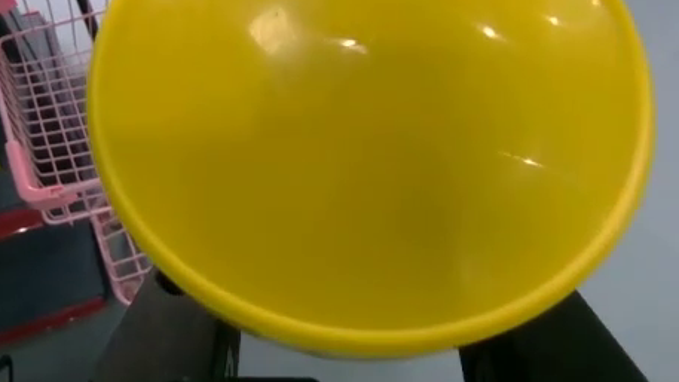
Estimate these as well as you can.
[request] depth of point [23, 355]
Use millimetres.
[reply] 1020 mm.
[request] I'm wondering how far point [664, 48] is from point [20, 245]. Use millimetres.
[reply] 2308 mm.
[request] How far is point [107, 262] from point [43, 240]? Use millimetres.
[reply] 149 mm.
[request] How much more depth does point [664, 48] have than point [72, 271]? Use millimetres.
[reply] 995 mm.
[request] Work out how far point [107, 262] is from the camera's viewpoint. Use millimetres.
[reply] 1043 mm.
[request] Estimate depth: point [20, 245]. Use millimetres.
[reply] 1015 mm.
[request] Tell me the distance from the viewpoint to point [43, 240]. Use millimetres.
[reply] 1031 mm.
